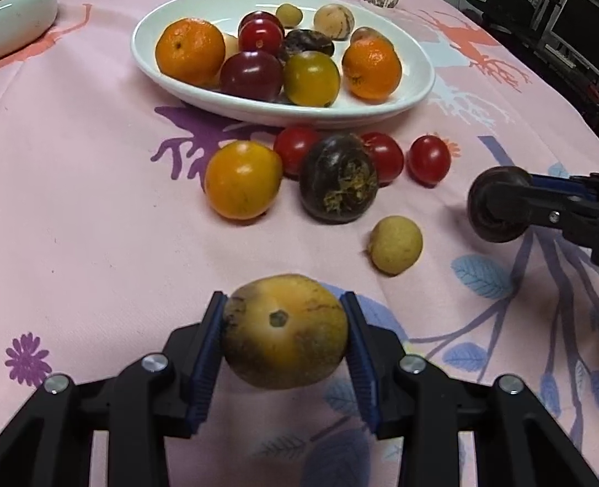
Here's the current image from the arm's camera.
Work out how far the point at <278, 83> is from the camera's viewpoint.
A) 7.7 in
B) 4.1 in
Answer: A) 7.7 in
What's the straight distance from the point at <278, 83> over to the point at <288, 239>?
A) 4.0 in
B) 6.2 in
Answer: A) 4.0 in
Compare the depth of the point at <234, 134> and the point at <288, 239>. Which is farther?
A) the point at <288, 239>
B) the point at <234, 134>
Answer: B) the point at <234, 134>
